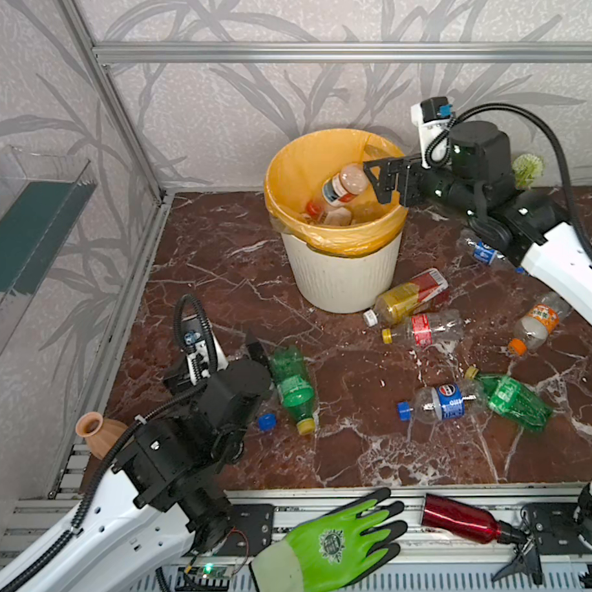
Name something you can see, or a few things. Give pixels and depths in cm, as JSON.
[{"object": "green bottle yellow cap", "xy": [288, 362], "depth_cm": 87.6}, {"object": "red spray bottle", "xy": [465, 522], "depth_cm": 72.0}, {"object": "green work glove", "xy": [351, 539], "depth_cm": 73.0}, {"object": "white ribbed trash bin", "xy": [329, 282], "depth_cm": 90.3}, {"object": "green sprite bottle", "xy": [515, 401], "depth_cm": 88.0}]
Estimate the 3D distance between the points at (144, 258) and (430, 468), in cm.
78.6
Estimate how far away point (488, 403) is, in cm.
85.9
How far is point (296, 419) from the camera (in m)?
0.83
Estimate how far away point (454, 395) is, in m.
0.83
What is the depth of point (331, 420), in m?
0.87
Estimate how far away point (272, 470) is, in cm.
81.4
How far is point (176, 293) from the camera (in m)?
1.04
